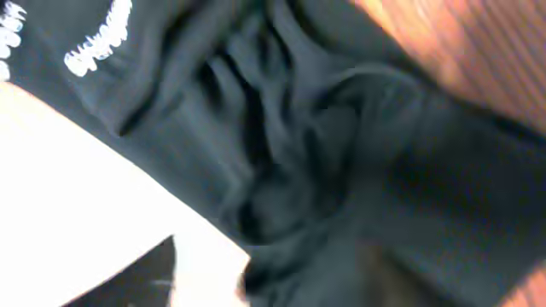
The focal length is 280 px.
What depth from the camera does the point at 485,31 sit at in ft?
0.477

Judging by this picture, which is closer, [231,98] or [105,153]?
[231,98]

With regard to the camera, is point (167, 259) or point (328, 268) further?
point (328, 268)

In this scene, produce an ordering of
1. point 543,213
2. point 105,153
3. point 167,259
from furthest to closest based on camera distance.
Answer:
1. point 105,153
2. point 543,213
3. point 167,259

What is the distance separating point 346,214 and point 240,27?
118 millimetres

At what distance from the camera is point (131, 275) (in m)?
0.065

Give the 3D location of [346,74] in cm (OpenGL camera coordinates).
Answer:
(4.2, 4.3, -15.3)

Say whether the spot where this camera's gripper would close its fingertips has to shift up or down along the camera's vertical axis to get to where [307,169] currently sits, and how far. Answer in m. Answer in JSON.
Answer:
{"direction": "up", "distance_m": 0.025}

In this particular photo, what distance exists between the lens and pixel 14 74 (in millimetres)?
176

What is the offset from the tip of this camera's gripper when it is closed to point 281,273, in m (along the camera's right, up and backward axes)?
(0.007, -0.039, -0.073)

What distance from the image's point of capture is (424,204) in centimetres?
14.9

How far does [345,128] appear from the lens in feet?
0.495

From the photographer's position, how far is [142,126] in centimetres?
17.0

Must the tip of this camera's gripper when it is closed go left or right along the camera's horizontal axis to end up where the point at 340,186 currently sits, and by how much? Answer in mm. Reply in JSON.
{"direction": "right", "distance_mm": 39}

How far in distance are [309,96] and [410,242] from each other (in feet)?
0.321

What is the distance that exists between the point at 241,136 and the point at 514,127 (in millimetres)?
150

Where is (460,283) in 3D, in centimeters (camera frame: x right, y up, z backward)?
(10.4, -7.2, -15.0)

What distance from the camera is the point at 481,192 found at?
0.145 m

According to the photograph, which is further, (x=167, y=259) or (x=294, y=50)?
(x=294, y=50)

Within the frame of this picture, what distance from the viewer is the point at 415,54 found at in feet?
0.493

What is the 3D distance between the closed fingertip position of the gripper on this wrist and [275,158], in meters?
0.069

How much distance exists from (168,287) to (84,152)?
13.6cm

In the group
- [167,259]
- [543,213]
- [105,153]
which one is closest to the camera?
[167,259]

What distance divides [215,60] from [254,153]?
0.180ft

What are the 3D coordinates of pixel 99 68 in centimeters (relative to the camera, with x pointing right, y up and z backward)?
(-9.6, 4.7, -15.5)

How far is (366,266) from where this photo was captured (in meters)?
0.088

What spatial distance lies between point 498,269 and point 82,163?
0.835 feet
